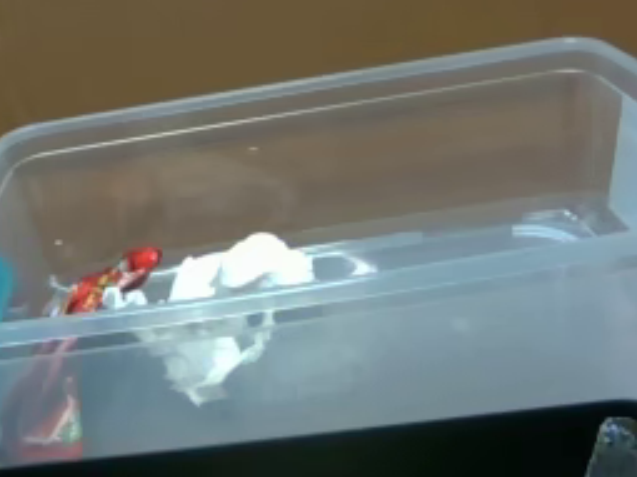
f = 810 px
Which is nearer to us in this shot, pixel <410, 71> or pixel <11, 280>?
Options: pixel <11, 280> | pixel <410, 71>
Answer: pixel <11, 280>
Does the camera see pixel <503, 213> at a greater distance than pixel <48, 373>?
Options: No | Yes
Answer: Yes
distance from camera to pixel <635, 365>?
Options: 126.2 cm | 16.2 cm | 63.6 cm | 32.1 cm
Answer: 32.1 cm
